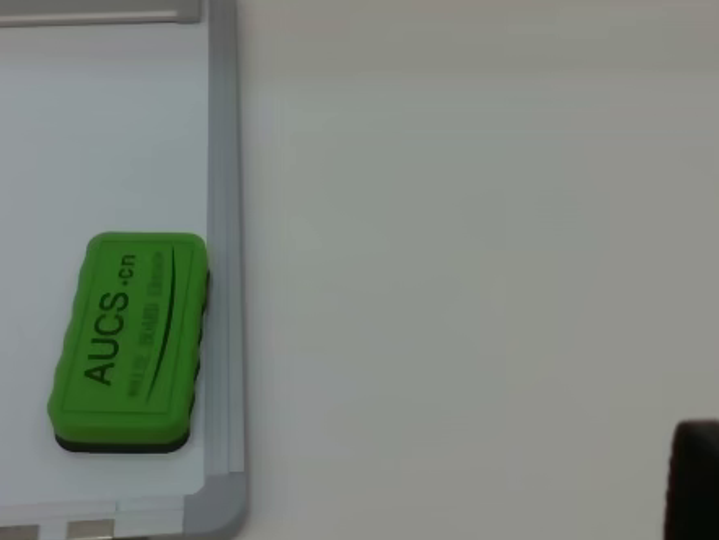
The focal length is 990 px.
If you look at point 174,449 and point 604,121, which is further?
point 604,121

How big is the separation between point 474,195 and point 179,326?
0.18m

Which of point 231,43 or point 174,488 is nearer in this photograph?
point 174,488

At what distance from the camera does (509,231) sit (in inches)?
20.46

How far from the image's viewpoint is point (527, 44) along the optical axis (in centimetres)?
62.5

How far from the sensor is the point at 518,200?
1.754 feet

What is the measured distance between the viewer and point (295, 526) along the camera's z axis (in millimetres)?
410

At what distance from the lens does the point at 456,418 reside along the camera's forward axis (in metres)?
0.45

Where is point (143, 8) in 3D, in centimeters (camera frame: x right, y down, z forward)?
(-13.8, -16.8, 62.6)

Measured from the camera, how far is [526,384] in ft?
1.51

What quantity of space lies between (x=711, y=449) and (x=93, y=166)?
1.523ft

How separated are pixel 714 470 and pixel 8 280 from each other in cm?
42.4

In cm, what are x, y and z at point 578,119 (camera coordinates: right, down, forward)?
(12.6, -8.7, 57.9)

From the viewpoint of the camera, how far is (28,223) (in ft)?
1.65

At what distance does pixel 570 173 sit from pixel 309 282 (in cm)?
16.3

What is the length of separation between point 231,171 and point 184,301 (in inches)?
4.30

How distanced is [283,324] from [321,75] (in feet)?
0.62

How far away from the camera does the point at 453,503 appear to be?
16.56 inches

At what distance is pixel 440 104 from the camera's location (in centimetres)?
58.3

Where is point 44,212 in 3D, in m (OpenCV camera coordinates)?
(-0.164, -0.030, 0.509)
